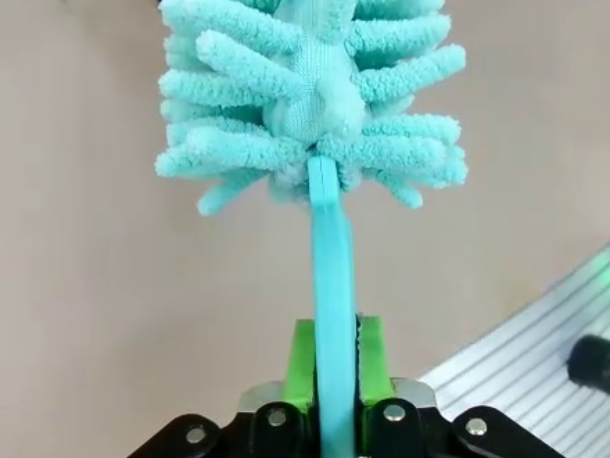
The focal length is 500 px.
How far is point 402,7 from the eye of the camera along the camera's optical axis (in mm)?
108

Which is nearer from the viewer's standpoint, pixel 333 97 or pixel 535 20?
pixel 333 97

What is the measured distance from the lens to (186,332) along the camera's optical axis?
0.397 meters

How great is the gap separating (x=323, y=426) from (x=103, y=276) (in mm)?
317

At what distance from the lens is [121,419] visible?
1.255 ft

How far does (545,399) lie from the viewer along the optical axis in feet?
2.183

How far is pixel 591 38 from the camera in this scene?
509 millimetres

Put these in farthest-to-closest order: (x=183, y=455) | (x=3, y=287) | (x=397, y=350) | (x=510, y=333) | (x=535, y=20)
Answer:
1. (x=510, y=333)
2. (x=535, y=20)
3. (x=397, y=350)
4. (x=3, y=287)
5. (x=183, y=455)

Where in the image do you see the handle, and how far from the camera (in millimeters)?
(330,296), 115 millimeters

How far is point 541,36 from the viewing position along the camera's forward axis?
19.17 inches

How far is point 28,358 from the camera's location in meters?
0.363

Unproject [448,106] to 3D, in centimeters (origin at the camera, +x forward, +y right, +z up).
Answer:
(45.5, 13.7, 11.6)

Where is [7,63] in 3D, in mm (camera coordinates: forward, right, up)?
(354, -248, 138)

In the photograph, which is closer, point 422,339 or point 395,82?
point 395,82

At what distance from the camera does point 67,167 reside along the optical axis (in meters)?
0.370

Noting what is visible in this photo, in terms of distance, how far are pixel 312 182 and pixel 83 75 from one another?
34.4 centimetres

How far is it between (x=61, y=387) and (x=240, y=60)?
14.77 inches

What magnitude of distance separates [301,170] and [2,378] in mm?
383
